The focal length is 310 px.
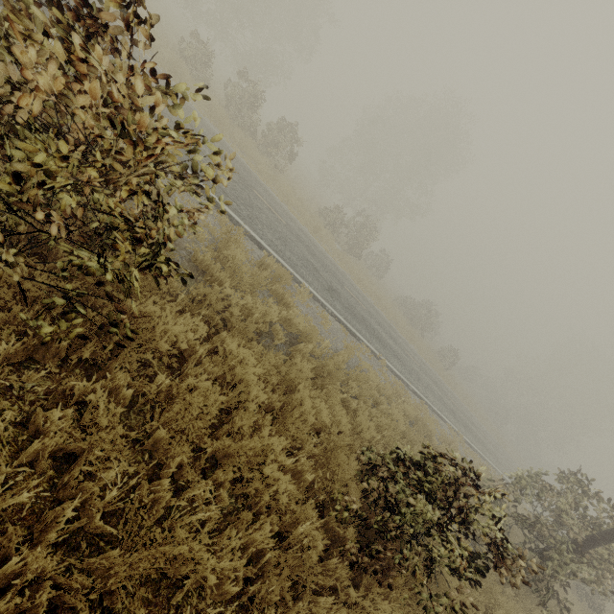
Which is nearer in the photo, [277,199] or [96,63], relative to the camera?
[96,63]

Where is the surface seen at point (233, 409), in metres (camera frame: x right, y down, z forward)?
(-1.02, 1.42, 4.27)

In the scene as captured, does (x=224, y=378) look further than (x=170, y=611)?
Yes

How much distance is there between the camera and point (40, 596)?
1774 mm

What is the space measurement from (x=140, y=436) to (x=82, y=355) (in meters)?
0.94

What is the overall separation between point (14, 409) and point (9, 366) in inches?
15.0

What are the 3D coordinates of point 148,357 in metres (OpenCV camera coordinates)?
(-1.71, 0.54, 3.30)

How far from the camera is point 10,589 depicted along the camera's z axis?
1.82 metres

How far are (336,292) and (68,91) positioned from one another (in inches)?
432

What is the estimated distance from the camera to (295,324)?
6844mm

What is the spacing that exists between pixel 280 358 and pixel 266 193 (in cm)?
938

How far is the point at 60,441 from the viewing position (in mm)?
2254

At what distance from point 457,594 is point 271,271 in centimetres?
704

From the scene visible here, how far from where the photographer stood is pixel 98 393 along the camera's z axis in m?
2.59

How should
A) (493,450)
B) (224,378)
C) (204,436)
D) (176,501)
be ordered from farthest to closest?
(493,450) → (224,378) → (204,436) → (176,501)

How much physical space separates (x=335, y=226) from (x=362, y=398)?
19.5 m

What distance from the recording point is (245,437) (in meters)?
3.50

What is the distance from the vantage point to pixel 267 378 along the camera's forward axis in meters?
5.10

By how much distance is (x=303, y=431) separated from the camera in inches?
179

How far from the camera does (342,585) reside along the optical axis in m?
3.51

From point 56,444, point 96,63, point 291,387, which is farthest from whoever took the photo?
point 291,387

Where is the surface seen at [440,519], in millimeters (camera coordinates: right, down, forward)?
(1699, 2698, 3898)

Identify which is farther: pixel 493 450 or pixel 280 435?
pixel 493 450
